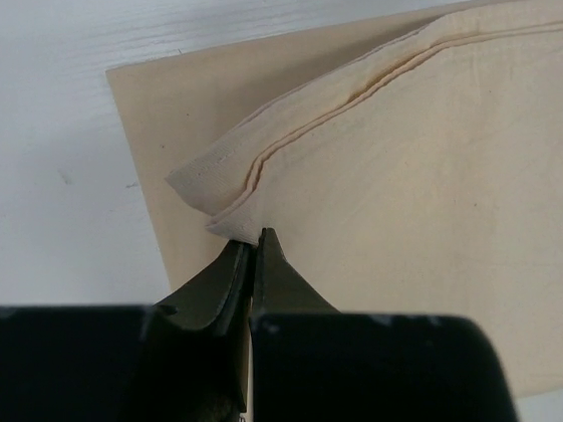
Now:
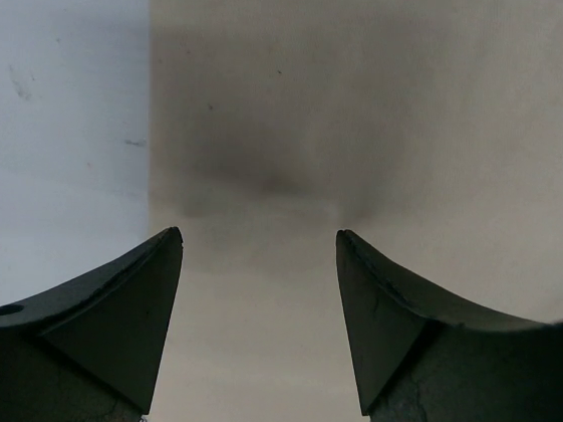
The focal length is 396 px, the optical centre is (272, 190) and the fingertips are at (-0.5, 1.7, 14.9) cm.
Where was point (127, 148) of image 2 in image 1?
[128, 190]
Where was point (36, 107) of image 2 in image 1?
[76, 186]
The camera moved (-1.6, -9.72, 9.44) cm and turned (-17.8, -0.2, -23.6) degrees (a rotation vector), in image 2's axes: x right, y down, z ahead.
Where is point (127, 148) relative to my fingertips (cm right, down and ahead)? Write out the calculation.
Same point in image 1: (128, 190)
Lens distortion: small
With the camera's turn undone = (128, 190) rotated by (17.8, 0.2, 23.6) degrees = (158, 3)
Shift in y = 3 − 148 = -145 px
Pixels from centre = 3 − 190 = -187 px
Depth = (focal length × move down − pixels from centre × move ahead) ÷ shift = (396 × (-9.72) − (-187) × 9.44) ÷ (-145) = (-3849.12 − (-1765.28)) ÷ (-145) = -2083.84 ÷ (-145) = 14.4 cm
Right of the camera = (x − centre x) × depth ÷ focal length = (127 − 272) × 14.4 ÷ 396 = -5.3 cm
Down from the camera = (y − centre y) × depth ÷ focal length = (148 − 190) × 14.4 ÷ 396 = -1.5 cm
From the fingertips = (right, down, depth) − fingertips = (-5.3, -1.5, 14.4) − (-0.5, 1.7, 14.9) = (-4.8, -3.2, -0.5) cm
Between the fingers? no
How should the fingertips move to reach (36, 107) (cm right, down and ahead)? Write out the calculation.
Same point in image 1: (76, 186)
Lens distortion: small
With the camera's turn undone = (76, 186) rotated by (17.8, 0.2, 23.6) degrees = (107, -25)
Shift in y = -25 − 107 = -132 px
Pixels from centre = -25 − 190 = -215 px
Depth = (focal length × move down − pixels from centre × move ahead) ÷ shift = (396 × (-9.72) − (-215) × 9.44) ÷ (-132) = (-3849.12 − (-2029.6)) ÷ (-132) = -1819.52 ÷ (-132) = 13.8 cm
Right of the camera = (x − centre x) × depth ÷ focal length = (36 − 272) × 13.8 ÷ 396 = -8.2 cm
Down from the camera = (y − centre y) × depth ÷ focal length = (107 − 190) × 13.8 ÷ 396 = -2.9 cm
From the fingertips = (right, down, depth) − fingertips = (-8.2, -2.9, 13.8) − (-0.5, 1.7, 14.9) = (-7.7, -4.6, -1.1) cm
Between the fingers? no
